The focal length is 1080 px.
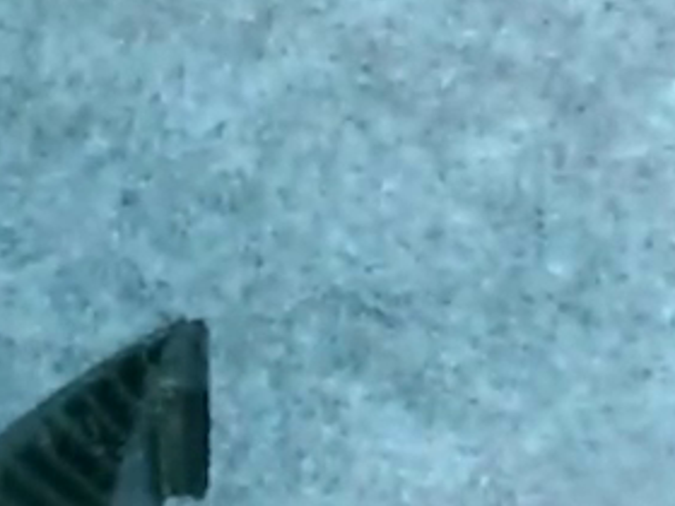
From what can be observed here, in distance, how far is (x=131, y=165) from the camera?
12.9cm

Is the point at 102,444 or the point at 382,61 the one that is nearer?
the point at 102,444

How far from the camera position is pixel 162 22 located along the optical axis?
5.11 inches

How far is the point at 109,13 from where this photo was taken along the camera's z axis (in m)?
0.129

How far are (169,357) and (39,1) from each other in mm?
47

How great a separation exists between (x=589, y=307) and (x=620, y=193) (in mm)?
15

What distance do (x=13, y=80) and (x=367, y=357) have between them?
0.054 metres

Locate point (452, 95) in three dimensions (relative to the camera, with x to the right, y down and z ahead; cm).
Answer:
(1.4, -2.0, 13.4)

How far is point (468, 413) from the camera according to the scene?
0.134 m

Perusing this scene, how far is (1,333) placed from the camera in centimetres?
12.7

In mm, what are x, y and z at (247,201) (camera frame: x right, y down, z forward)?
(-11, -6, 131)

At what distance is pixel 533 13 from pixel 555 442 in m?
0.053

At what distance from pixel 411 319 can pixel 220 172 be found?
0.096ft

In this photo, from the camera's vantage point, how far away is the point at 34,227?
0.128 metres

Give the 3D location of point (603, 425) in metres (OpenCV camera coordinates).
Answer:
(0.032, 0.021, 0.136)

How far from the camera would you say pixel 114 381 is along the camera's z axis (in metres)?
0.112

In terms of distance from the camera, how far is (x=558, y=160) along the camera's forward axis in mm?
135

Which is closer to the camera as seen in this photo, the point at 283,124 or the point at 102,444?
the point at 102,444

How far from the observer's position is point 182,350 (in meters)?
0.118

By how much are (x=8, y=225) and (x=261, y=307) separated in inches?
1.24
